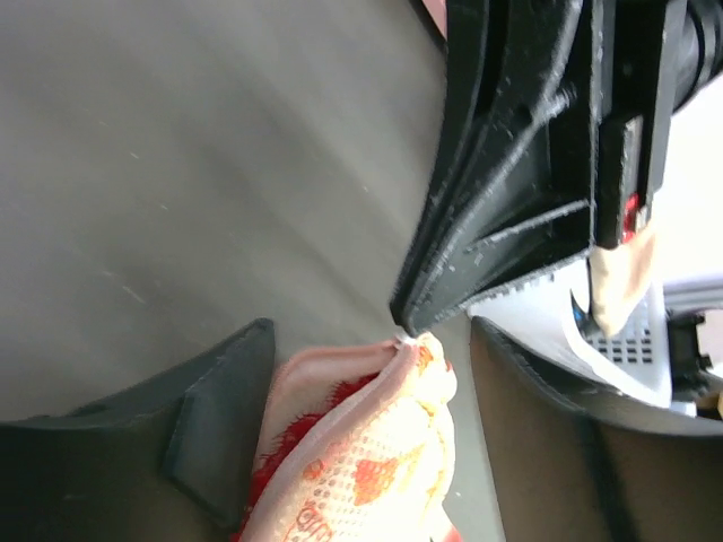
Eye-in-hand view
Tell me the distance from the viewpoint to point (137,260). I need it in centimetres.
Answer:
Somewhere near 20.9 centimetres.
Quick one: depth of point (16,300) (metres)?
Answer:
Point (16,300) sits about 0.173 metres away.
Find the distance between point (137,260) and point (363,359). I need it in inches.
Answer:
Around 4.9 inches, point to point.
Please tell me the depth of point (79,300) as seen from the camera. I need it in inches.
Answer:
Depth: 7.4 inches.
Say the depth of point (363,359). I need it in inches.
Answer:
Depth: 6.2 inches.
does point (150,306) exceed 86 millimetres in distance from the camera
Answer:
yes
